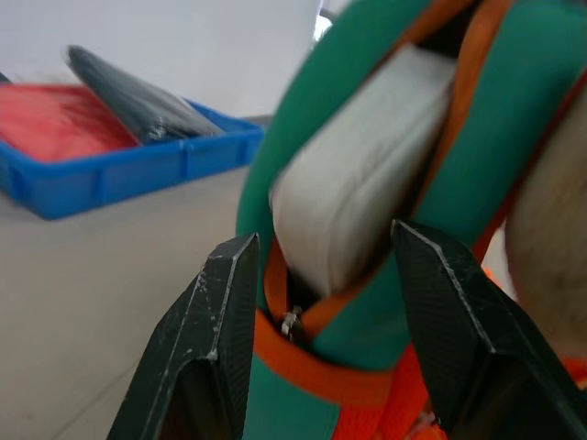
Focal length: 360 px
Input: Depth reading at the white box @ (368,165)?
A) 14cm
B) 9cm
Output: B) 9cm
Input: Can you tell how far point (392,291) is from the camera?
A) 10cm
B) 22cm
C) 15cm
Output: A) 10cm
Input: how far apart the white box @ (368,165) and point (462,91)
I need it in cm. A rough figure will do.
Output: 3cm
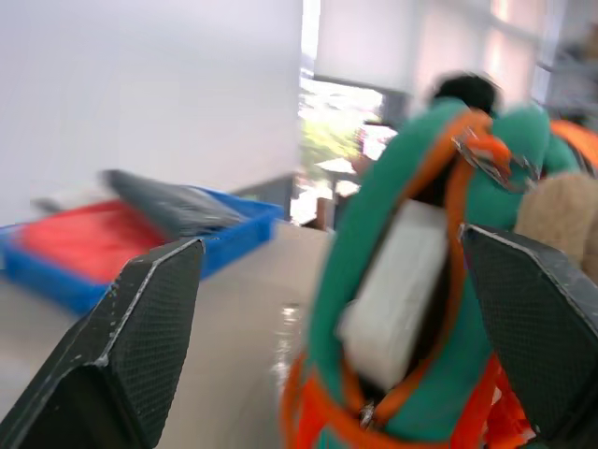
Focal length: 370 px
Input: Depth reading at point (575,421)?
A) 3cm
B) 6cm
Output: B) 6cm
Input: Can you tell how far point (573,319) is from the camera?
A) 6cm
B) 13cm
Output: A) 6cm
